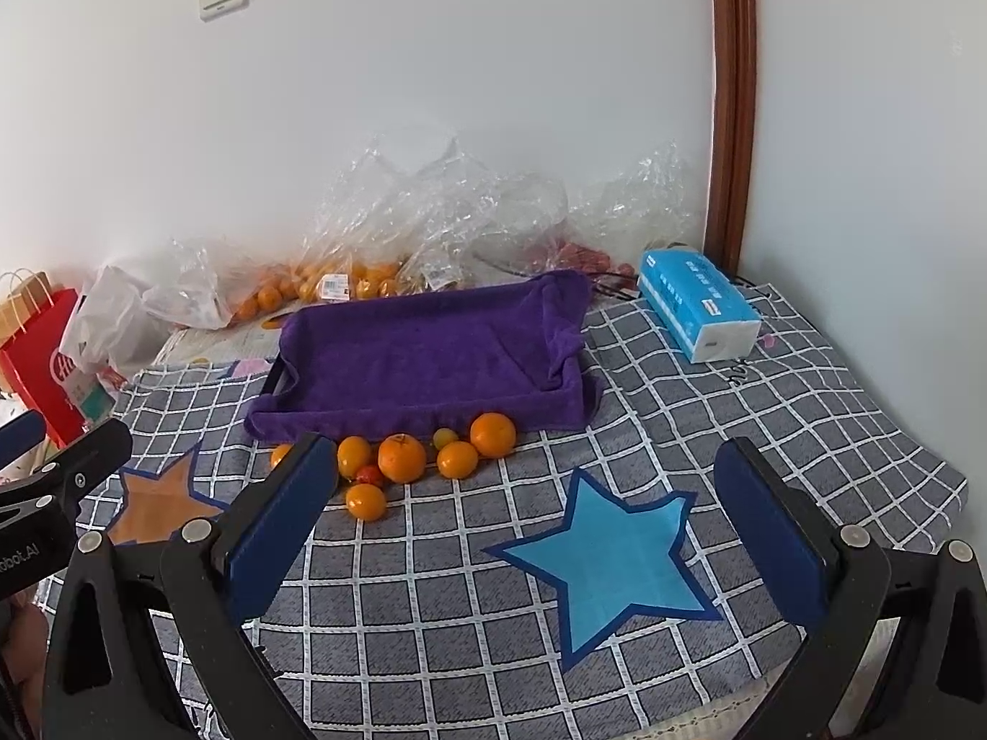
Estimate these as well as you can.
If someone wrote a plus sign in front of their answer for the length of the small orange seen at (x=491, y=432) minus the length of the blue tissue pack seen at (x=707, y=315), did they err? -> Yes.
Working right-to-left across the frame, which of the small orange seen at (x=491, y=432) and the blue tissue pack seen at (x=707, y=315) gets handled last, the small orange seen at (x=491, y=432) or the blue tissue pack seen at (x=707, y=315)? -> The small orange.
To nest the blue tissue pack seen at (x=707, y=315) onto the oval orange fruit seen at (x=459, y=455), which horizontal direction must the blue tissue pack seen at (x=707, y=315) move as the camera sees it: left or right? -> Left.
Trimming the image from the top edge downward, which of the small orange seen at (x=491, y=432) or the blue tissue pack seen at (x=707, y=315) stays visible longer? -> The small orange.
